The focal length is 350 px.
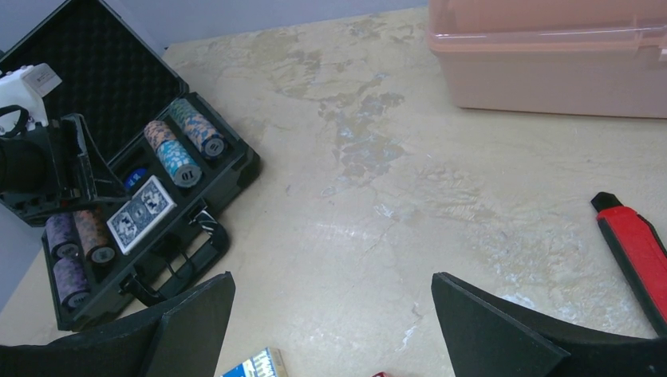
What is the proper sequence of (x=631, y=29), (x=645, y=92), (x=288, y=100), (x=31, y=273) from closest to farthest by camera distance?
1. (x=631, y=29)
2. (x=645, y=92)
3. (x=288, y=100)
4. (x=31, y=273)

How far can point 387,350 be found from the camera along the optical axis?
1.067 ft

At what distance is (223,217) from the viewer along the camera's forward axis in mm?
487

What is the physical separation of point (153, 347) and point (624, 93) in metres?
0.394

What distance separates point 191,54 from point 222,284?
743mm

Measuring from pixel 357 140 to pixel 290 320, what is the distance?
0.773 feet

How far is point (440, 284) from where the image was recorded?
133mm

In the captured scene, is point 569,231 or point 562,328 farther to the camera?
point 569,231

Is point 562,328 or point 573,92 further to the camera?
point 573,92

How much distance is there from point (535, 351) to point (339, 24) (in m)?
0.611

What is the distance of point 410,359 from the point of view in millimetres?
314

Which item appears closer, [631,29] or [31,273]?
[631,29]

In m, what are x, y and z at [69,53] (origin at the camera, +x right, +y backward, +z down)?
(-0.413, -0.542, -0.212)

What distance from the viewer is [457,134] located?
1.324 feet

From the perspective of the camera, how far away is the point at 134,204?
473mm

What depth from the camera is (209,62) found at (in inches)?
27.66

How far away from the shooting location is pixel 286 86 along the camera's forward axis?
1.867ft

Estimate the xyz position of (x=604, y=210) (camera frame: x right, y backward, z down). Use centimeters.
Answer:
(23.9, -29.8, 1.9)

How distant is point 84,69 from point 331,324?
1.806ft

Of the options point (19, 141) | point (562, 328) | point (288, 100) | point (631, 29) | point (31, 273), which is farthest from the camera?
point (31, 273)

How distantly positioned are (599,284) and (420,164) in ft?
0.665

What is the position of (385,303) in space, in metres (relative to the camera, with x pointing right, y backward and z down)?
(0.053, -0.346, 0.116)

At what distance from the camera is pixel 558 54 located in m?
0.286
